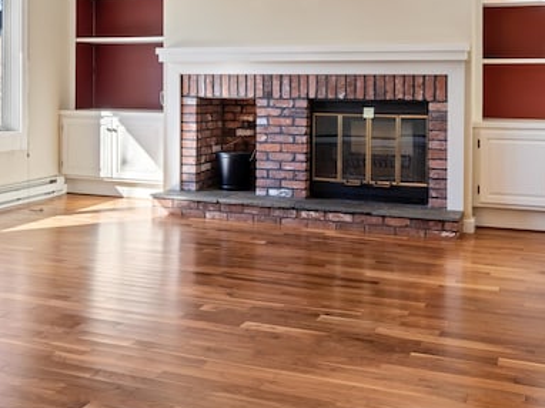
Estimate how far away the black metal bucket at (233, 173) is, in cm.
631.6
